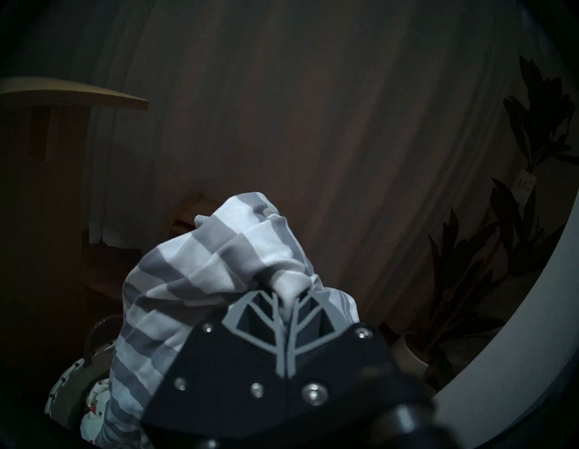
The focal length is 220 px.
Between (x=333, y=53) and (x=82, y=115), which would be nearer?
(x=82, y=115)

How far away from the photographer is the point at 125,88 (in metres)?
0.798

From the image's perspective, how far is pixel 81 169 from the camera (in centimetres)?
33.3

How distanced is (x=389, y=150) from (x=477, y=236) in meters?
0.491

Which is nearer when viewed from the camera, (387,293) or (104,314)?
(104,314)

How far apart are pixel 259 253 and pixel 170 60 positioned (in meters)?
1.062

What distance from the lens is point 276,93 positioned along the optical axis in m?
0.859

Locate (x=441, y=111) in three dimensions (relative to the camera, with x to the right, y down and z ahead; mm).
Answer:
(663, -476, 834)

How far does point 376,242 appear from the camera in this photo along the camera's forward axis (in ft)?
3.426

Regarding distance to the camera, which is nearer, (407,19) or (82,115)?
(82,115)

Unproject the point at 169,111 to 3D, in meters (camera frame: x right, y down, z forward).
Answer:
(-0.492, -0.466, 0.858)

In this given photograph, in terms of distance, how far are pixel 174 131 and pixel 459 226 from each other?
4.630 feet

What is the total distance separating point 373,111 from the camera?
0.839m

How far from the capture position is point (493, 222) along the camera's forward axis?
2.323ft

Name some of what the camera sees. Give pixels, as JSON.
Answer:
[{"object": "hamper", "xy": [62, 385]}]

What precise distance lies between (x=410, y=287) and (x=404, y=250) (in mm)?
252

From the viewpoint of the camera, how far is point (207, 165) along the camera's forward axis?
95.7 cm

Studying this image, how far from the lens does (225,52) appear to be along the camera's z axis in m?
0.791
